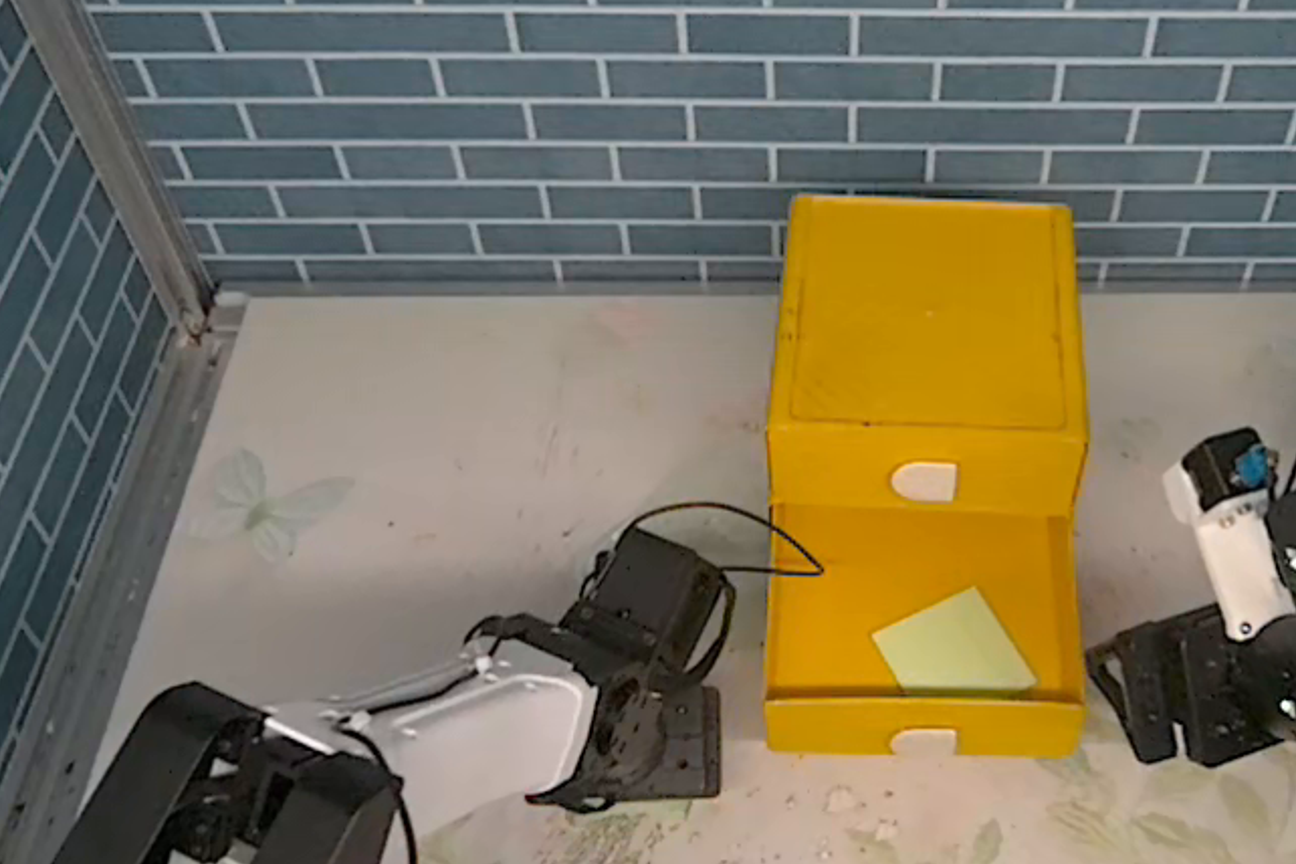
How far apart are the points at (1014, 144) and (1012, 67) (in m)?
0.070
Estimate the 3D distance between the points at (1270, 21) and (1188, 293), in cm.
26.5
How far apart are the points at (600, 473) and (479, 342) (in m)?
0.184
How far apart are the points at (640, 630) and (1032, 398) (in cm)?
27.2
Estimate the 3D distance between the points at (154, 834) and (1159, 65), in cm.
86.2
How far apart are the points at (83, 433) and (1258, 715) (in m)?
0.891
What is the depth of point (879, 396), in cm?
88.1
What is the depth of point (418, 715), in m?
0.576
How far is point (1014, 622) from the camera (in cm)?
93.9
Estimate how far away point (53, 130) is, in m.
1.079
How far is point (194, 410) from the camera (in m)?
1.186
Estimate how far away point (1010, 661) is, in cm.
92.1
